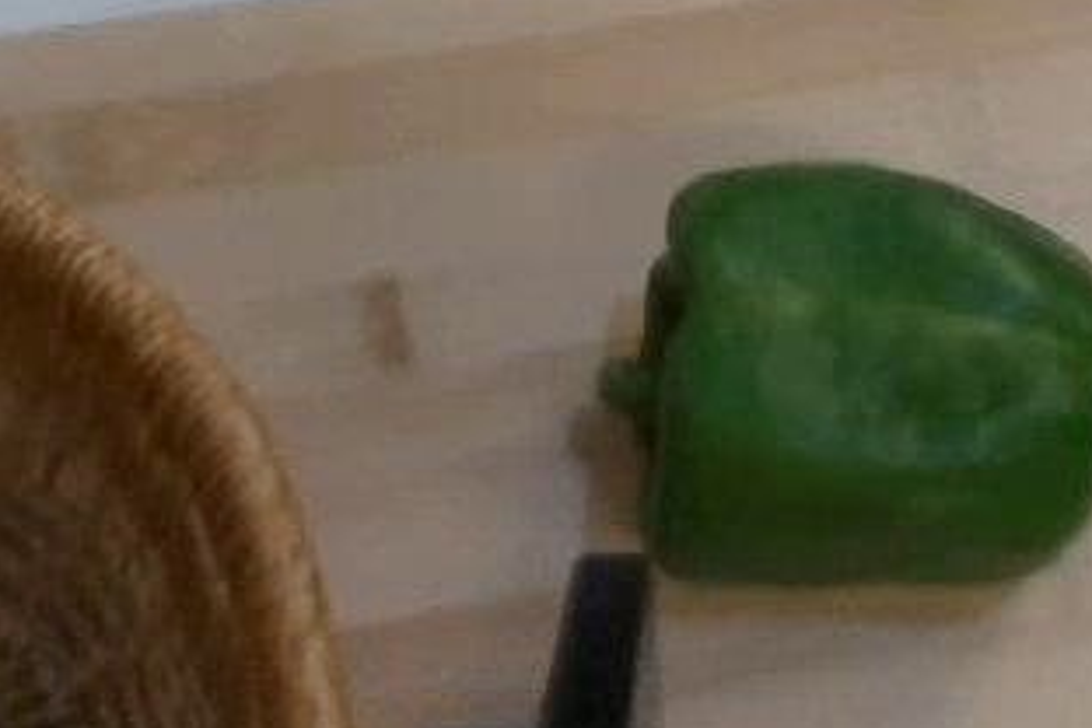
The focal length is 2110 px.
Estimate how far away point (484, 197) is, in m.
0.42
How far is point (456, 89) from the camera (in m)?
0.43
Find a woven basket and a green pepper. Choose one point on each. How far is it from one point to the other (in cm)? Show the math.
Woven basket: at (117, 498), depth ≈ 36.6 cm
Green pepper: at (866, 400), depth ≈ 33.6 cm
Offset in the image plane ≈ 12.8 cm
Depth offset = 36.6 - 33.6 = 3.0 cm
Straight-line distance = √(offset in the image plane² + depth offset²) = √(12.8² + 3.0²) = 13.1 cm
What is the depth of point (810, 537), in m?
0.35
